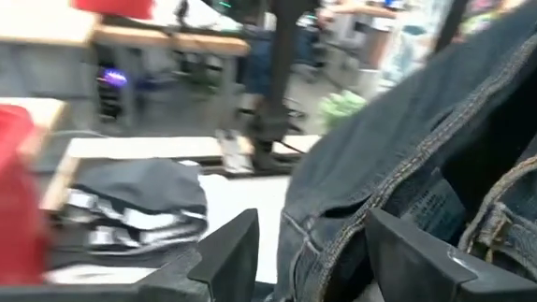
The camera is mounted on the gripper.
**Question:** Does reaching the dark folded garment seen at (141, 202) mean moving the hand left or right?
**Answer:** left

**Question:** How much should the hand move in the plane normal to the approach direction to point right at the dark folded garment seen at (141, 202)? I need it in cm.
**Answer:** left 22.2; down 14.2

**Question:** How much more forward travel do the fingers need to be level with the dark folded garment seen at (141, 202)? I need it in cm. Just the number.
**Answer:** 30.9

